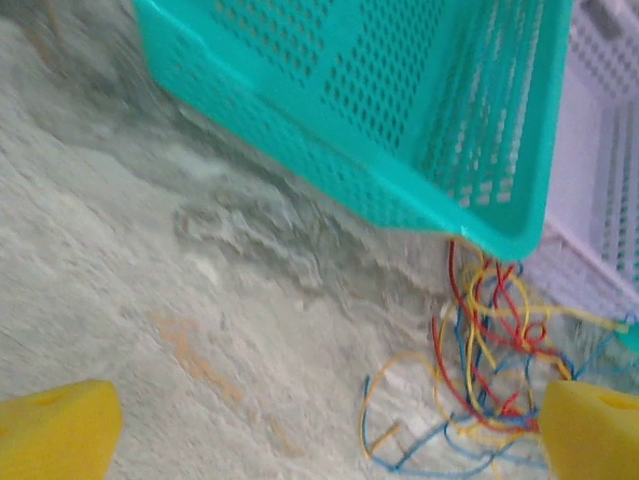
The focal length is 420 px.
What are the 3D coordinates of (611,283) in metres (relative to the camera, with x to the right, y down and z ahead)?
(0.233, 0.034, 0.332)

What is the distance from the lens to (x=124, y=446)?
206 mm

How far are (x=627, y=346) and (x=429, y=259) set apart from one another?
30.6 cm

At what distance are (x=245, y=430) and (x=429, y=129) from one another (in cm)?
25.9

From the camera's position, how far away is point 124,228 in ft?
0.743

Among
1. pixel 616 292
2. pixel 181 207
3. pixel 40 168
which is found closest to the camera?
pixel 40 168

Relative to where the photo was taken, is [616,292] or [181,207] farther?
[616,292]

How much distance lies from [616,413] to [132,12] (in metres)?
0.294

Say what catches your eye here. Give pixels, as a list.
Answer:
- cables [490, 354]

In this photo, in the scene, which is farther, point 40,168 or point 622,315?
point 622,315

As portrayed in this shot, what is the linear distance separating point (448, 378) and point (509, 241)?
0.144 meters

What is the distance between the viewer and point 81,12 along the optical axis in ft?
0.774

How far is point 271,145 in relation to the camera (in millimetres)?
255

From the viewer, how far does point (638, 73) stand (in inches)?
19.87

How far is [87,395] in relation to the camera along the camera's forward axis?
3.27 inches

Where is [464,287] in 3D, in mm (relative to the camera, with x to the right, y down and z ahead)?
(123, 40, 356)

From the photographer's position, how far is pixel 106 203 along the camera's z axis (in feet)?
0.735

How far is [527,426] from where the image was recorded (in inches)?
14.28
